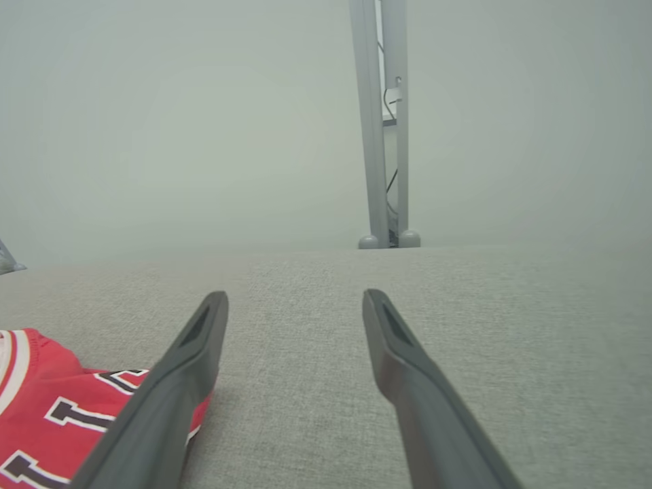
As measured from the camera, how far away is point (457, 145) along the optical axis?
575mm

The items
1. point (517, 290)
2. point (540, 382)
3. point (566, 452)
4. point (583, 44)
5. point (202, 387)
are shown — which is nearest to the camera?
point (202, 387)

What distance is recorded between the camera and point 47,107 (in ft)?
2.052

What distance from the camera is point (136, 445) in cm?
5.4

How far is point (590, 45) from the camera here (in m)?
0.494

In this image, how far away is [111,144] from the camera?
644mm

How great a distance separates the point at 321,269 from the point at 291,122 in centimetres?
34.4

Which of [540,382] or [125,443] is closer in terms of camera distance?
[125,443]

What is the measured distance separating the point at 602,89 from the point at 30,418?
721 mm

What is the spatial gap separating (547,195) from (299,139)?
42.0cm

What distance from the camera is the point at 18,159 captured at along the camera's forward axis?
682 mm

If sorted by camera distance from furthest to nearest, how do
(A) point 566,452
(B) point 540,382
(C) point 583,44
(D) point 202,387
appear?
(C) point 583,44 > (B) point 540,382 > (A) point 566,452 > (D) point 202,387

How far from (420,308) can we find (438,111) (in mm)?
402

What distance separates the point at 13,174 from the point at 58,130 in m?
0.197

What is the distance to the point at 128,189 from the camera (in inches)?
26.95

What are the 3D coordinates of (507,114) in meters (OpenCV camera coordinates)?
(0.270, -0.194, 0.545)

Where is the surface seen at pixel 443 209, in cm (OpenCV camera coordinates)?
(20.4, -6.1, 62.4)

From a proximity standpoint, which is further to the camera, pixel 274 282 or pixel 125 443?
pixel 274 282

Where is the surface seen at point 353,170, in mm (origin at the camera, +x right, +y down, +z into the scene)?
(45, -130, 611)

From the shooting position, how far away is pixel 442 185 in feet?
1.994

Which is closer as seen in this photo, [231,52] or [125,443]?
[125,443]

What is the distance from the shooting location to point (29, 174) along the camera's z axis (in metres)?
0.697

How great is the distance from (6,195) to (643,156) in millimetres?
1261
